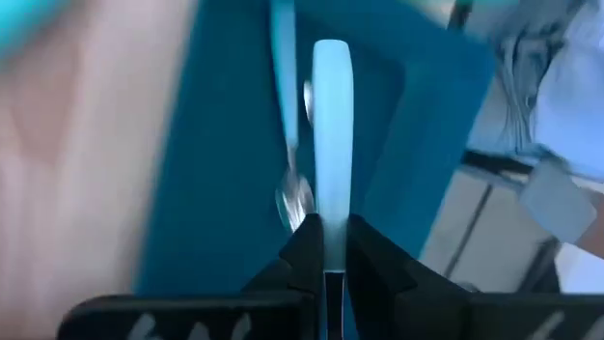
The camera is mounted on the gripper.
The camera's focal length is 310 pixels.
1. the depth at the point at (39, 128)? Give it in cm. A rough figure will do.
The point at (39, 128) is at a depth of 16 cm.
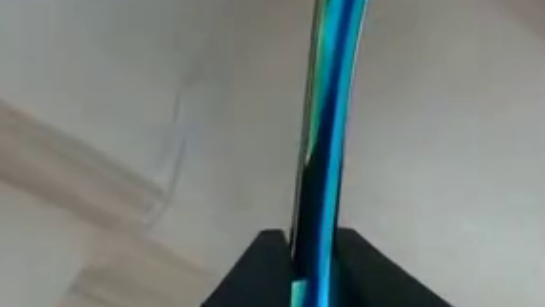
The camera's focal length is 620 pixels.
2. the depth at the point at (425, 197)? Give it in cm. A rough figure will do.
The point at (425, 197) is at a depth of 13 cm.
